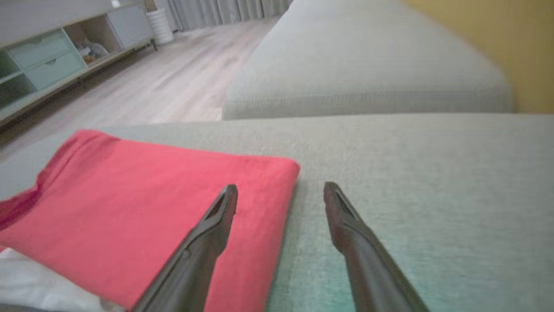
<question>Give me the range from the camera to the spot at [186, 198]. (Unit: inches) A rough figure will do. Reply in plain English.</question>
<answer>The spot at [186, 198] lies at roughly 5 in from the camera.</answer>
<question>Give me the range from the camera to the spot at [301, 146]. (Unit: inches) A rough figure will do. Reply in plain English.</question>
<answer>The spot at [301, 146] lies at roughly 8 in from the camera.</answer>
<question>Give me the range from the camera to the spot at [338, 95]. (Unit: inches) A rough figure will do. Reply in plain English.</question>
<answer>The spot at [338, 95] lies at roughly 15 in from the camera.</answer>
<question>Give me the range from the camera to the spot at [144, 56]. (Unit: inches) A rough figure will do. Reply in plain English.</question>
<answer>The spot at [144, 56] lies at roughly 93 in from the camera.</answer>
